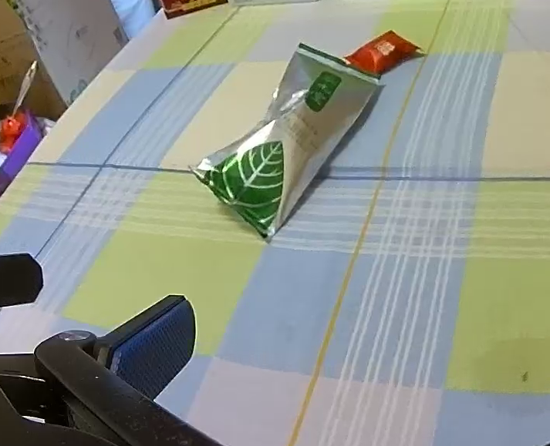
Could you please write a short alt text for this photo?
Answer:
Snack packets on a checked tablecloth
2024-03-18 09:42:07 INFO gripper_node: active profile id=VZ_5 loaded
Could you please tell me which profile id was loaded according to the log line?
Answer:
The loaded profile id was VZ_5.
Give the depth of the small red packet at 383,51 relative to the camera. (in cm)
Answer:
It's about 53.4 cm away.
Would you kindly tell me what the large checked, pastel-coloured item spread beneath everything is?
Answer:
A checked cloth
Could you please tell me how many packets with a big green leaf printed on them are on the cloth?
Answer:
There is one packet with a big green leaf on it.
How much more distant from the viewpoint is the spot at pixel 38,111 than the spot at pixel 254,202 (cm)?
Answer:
About 89.1 cm.
